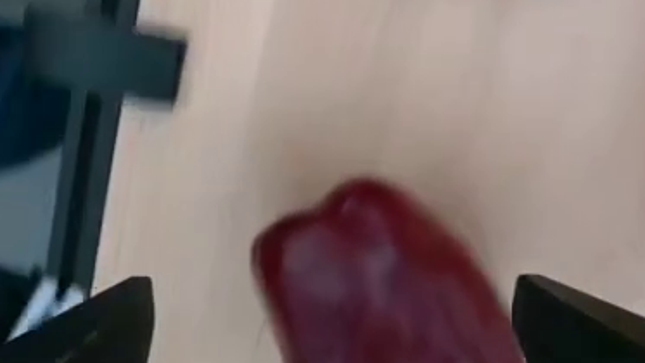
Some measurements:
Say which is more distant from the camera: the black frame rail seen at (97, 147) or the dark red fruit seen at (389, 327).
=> Depth comparison of the black frame rail seen at (97, 147) and the dark red fruit seen at (389, 327): the farther is the black frame rail.
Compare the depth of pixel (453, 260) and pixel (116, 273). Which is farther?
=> Depth comparison of pixel (453, 260) and pixel (116, 273): the farther is pixel (116, 273).
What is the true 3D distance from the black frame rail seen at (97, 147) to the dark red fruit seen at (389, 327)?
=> The black frame rail seen at (97, 147) and the dark red fruit seen at (389, 327) sit about 122 millimetres from each other.
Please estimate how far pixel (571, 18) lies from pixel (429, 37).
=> The real-world distance between pixel (571, 18) and pixel (429, 37) is approximately 41 millimetres.
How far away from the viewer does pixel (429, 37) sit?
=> The distance between the lens and pixel (429, 37) is 177 millimetres.
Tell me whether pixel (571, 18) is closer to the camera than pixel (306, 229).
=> no
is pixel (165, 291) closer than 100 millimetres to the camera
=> no
